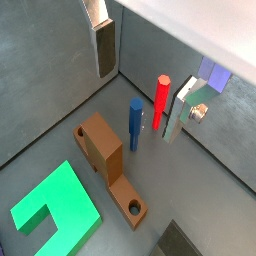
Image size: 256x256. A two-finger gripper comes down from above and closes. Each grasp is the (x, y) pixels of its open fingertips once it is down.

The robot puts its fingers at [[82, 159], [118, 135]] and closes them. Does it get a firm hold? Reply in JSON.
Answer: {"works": true}

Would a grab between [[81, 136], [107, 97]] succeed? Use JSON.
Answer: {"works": false, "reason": "finger_hits_object"}

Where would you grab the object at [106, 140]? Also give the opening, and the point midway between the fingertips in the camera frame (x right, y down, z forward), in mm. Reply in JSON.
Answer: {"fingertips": [[85, 170], [123, 135]], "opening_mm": 72, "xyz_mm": [-30, 27, 243]}

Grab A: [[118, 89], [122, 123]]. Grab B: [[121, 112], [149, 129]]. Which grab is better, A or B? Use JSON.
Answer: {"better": "B", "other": "slips"}

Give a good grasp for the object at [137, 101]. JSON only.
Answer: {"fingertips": [[123, 118], [147, 121]]}

